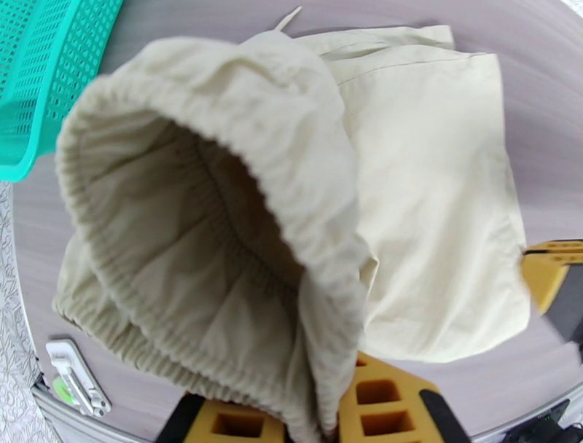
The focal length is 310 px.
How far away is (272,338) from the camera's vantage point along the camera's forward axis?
0.203ft

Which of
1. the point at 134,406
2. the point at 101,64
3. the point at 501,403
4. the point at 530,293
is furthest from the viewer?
the point at 501,403

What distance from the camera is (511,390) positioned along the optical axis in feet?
0.974

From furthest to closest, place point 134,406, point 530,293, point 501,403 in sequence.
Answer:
point 501,403
point 134,406
point 530,293

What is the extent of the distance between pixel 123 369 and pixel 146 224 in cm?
30.4

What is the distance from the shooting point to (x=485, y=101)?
0.854 feet

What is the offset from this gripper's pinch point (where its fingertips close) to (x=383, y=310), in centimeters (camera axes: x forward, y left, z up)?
(17.9, -7.5, -3.9)

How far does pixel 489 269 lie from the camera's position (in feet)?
0.901

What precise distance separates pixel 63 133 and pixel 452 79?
0.317 metres

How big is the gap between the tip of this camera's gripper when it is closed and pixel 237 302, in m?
0.041

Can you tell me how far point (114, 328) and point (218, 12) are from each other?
29.1 centimetres

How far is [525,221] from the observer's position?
274 millimetres

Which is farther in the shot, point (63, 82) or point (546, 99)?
point (546, 99)

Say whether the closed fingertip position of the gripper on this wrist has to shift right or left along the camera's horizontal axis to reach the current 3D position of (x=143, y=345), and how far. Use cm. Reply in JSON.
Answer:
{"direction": "left", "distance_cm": 3.6}

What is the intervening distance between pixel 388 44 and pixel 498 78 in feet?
0.452

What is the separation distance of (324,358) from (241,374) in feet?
0.054

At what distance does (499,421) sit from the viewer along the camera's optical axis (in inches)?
11.90

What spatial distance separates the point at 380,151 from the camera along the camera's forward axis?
25.8 centimetres

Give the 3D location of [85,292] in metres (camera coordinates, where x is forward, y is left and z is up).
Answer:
(0.055, 0.049, -0.017)

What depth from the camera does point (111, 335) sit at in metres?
0.053

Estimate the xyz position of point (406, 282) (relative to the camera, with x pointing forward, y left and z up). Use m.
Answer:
(0.269, -0.098, -0.061)

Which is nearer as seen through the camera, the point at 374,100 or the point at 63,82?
the point at 63,82

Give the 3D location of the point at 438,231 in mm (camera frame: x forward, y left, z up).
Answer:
(267, -129, -14)

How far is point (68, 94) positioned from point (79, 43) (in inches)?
1.82

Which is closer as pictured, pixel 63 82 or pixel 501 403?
pixel 63 82

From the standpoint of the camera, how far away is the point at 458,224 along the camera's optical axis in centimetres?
26.8

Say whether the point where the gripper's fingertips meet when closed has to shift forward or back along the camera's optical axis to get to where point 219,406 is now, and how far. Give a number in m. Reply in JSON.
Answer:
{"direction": "back", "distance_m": 0.035}
